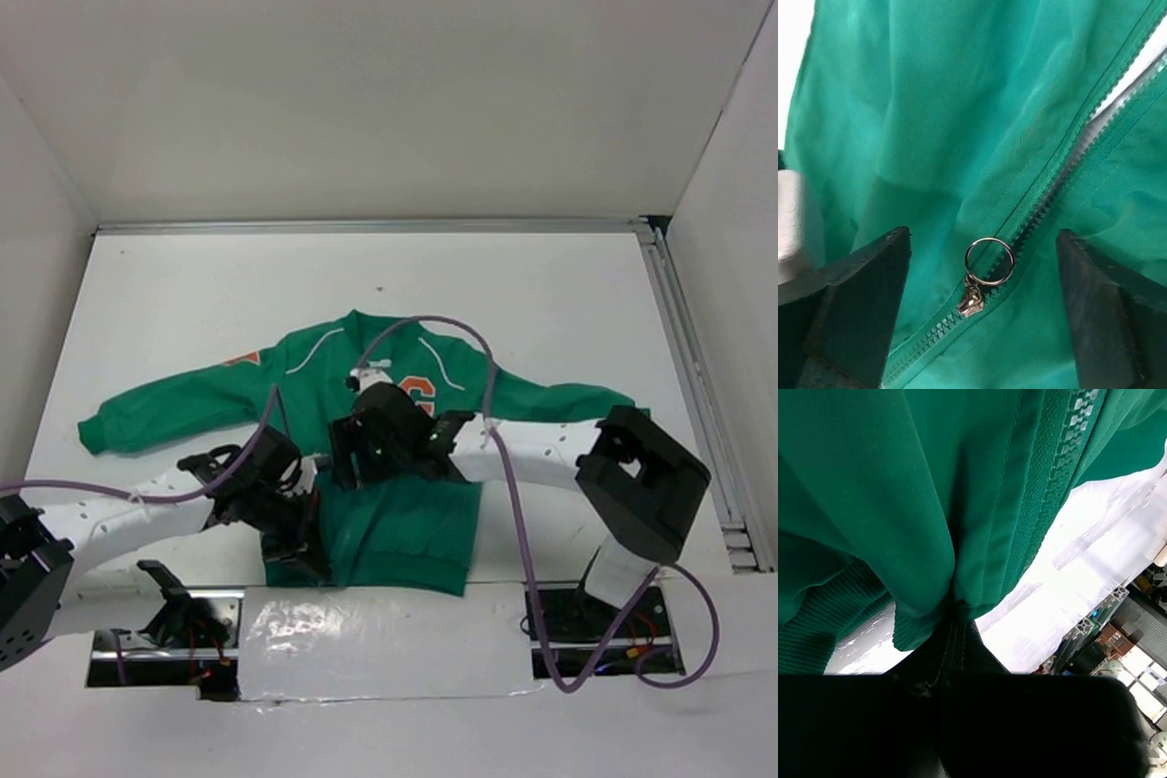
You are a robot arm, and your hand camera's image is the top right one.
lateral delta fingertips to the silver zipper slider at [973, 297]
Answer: left by 4mm
